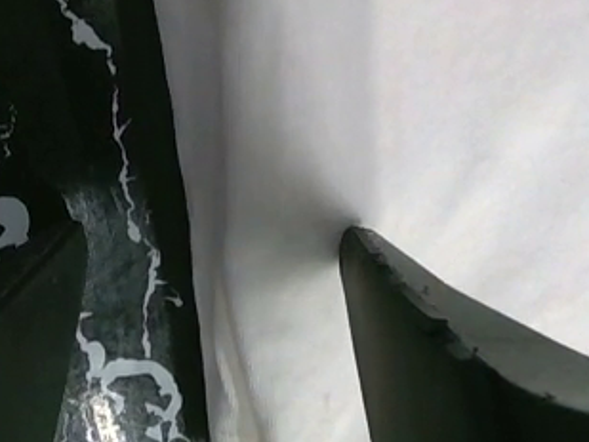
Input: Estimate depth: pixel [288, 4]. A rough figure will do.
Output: Roughly 0.12 meters from the viewpoint.
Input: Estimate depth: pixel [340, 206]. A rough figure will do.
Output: Roughly 0.15 meters from the viewpoint.
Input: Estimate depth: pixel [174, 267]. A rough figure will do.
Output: Roughly 0.17 meters from the viewpoint.
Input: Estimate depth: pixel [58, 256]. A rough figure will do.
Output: Roughly 0.13 meters from the viewpoint.
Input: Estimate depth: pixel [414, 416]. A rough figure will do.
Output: Roughly 0.10 meters from the viewpoint.
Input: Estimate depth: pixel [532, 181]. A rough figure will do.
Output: Roughly 0.19 meters from the viewpoint.
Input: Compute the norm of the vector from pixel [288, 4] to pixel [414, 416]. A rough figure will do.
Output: The distance is about 0.07 meters.
